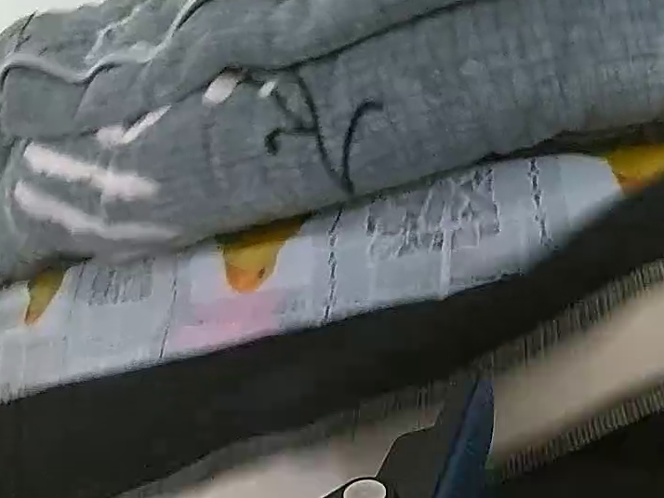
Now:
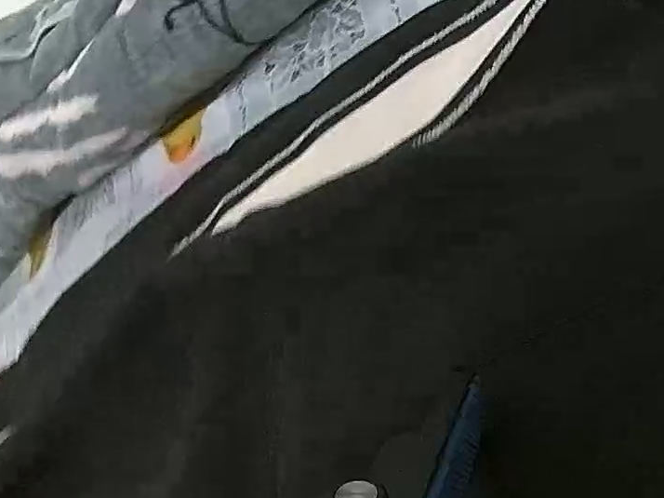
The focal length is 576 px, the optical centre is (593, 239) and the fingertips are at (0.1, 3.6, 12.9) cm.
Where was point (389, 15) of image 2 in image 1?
[530, 220]
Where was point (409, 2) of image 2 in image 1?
[558, 216]
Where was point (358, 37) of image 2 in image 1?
[489, 234]
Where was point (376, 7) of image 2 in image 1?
[515, 206]
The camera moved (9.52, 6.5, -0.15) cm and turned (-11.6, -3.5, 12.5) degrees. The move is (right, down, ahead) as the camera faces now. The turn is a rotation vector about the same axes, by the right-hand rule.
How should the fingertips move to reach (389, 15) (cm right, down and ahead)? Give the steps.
Same point in image 1: (530, 220)
Lens distortion: too large to triangulate
Estimated depth: about 29.2 cm
Right of the camera: about -11.5 cm
Down from the camera: about -12.6 cm
Offset = (right, down, depth) - fingertips = (-11.5, -12.6, 29.2) - (0.1, 3.6, 12.9) = (-11.6, -16.2, 16.3) cm
Would closing now pinch that exact spot? no
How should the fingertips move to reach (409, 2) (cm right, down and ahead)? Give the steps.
Same point in image 1: (558, 216)
Lens distortion: too large to triangulate
Estimated depth: about 28.8 cm
Right of the camera: about -10.2 cm
Down from the camera: about -13.1 cm
Offset = (right, down, depth) - fingertips = (-10.2, -13.1, 28.8) - (0.1, 3.6, 12.9) = (-10.3, -16.7, 15.9) cm
Would closing now pinch that exact spot? no
